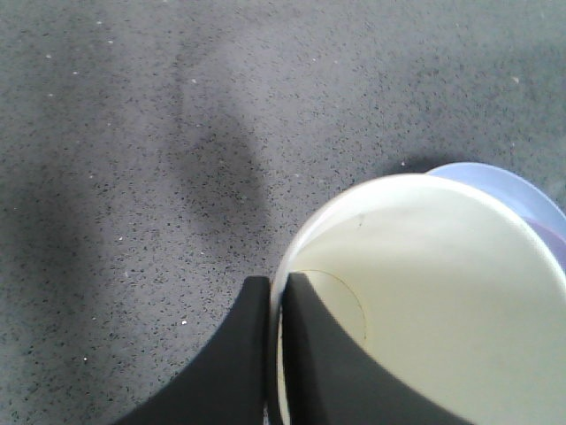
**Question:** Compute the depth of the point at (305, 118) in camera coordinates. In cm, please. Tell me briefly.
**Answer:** Close to 41.1 centimetres.

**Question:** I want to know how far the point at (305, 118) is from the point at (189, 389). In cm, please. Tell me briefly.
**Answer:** Close to 36.0 centimetres.

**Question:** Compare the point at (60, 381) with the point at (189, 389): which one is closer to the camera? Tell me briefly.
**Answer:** The point at (189, 389), by the look of it.

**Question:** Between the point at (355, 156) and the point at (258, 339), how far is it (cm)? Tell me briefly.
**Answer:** About 34.2 centimetres.

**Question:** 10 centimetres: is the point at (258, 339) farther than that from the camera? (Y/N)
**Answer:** N

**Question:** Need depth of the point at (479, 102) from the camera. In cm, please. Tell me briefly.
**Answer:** About 46.7 centimetres.

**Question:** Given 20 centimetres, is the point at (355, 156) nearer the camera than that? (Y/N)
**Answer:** N

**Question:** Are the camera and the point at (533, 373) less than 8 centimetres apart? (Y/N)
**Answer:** N

